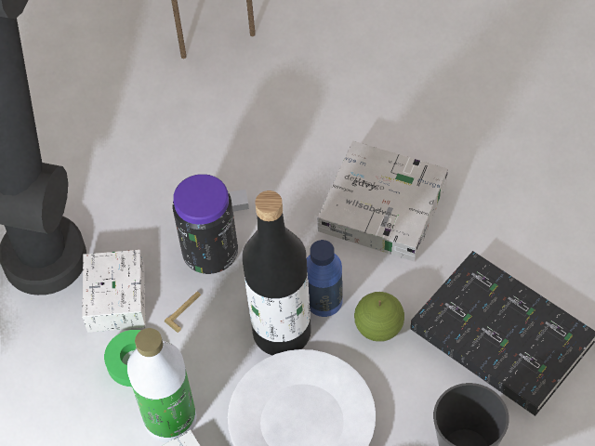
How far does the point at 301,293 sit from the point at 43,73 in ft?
2.02

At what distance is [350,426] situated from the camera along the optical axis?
5.467 ft

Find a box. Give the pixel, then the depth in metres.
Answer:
[113,291], 1.743 metres

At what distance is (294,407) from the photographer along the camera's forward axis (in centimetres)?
168.7

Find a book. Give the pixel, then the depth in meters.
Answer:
(503, 332), 1.709 meters

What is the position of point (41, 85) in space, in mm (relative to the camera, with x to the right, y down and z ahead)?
(-377, -203, 1988)

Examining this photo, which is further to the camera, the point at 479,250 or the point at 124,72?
the point at 124,72

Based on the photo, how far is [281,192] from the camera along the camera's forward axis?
186.8cm

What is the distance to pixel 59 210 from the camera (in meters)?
1.70

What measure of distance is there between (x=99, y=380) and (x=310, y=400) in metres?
0.27

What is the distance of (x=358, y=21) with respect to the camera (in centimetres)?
203.0

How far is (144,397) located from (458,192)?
1.798 ft

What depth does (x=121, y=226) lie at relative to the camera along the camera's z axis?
1848 millimetres

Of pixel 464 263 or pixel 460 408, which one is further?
pixel 464 263

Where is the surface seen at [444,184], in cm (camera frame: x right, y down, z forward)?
(20.2, -5.3, 185.2)

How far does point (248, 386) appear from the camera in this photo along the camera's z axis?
1.69 metres

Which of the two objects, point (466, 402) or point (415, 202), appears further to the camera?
point (415, 202)

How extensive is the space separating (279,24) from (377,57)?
6.33 inches

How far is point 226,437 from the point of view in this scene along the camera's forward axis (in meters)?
1.67
